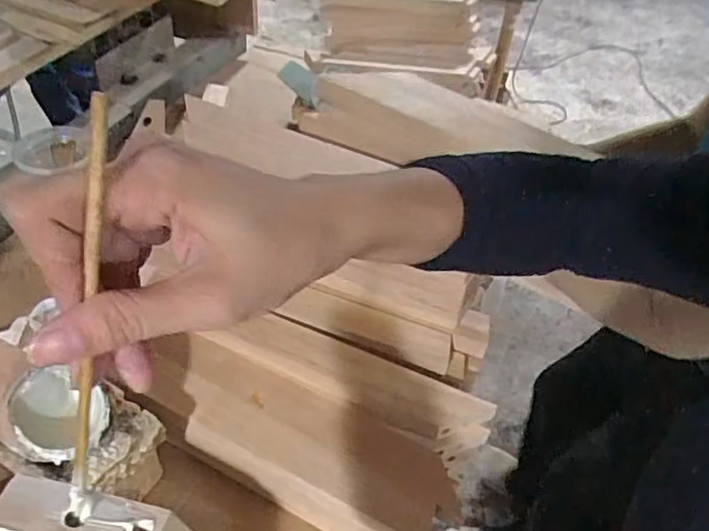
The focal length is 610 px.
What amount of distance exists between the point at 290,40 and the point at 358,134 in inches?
84.28

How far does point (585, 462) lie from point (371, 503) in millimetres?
482

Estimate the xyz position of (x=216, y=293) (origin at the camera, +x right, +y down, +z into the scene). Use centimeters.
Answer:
(-4.9, 1.0, 21.6)

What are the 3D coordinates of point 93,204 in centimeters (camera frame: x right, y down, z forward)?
(-8.3, -1.9, 19.3)

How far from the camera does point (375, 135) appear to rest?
0.816 m

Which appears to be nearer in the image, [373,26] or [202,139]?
[202,139]

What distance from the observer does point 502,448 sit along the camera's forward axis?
1.491 metres

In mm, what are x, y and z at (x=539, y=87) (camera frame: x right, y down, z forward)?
(813, -787, 2733)

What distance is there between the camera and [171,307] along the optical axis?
0.213 m

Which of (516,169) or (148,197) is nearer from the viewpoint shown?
(148,197)

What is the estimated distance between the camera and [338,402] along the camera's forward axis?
0.678m

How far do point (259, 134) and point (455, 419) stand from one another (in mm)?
410

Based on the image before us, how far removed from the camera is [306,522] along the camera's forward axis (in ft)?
2.228

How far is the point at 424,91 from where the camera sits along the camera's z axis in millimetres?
813

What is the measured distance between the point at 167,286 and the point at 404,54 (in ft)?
3.502

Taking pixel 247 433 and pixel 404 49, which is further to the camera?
pixel 404 49

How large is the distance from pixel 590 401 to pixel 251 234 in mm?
875

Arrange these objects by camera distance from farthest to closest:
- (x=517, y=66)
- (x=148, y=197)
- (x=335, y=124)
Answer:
(x=517, y=66) → (x=335, y=124) → (x=148, y=197)

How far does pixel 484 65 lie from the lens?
121.4cm

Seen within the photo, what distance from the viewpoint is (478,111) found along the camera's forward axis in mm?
816

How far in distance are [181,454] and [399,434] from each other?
0.837 feet

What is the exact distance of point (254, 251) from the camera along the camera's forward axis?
22.4 cm

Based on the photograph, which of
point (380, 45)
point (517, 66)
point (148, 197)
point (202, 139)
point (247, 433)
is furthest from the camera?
point (517, 66)
